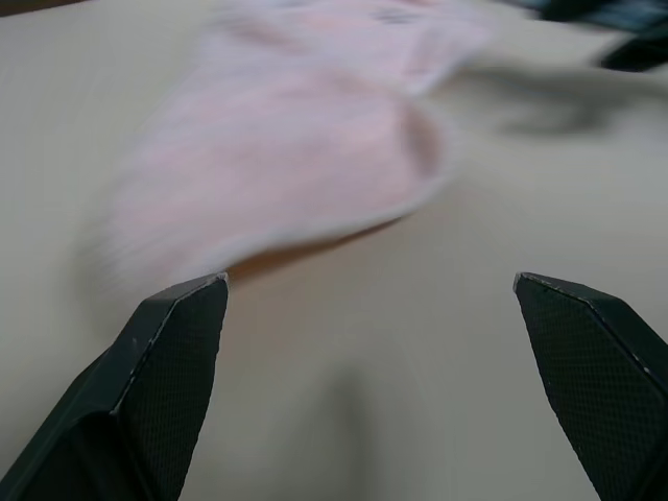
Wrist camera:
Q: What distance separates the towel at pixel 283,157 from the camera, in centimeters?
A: Approx. 22 centimeters.
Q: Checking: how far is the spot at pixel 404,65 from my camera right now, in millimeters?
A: Approx. 315 millimeters.
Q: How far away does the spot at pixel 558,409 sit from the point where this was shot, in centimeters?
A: Approx. 8 centimeters.
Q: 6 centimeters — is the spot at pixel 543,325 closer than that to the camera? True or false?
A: False.
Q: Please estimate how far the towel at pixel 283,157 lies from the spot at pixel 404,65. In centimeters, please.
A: Approx. 16 centimeters.
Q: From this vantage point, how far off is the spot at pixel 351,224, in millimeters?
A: Approx. 184 millimeters.
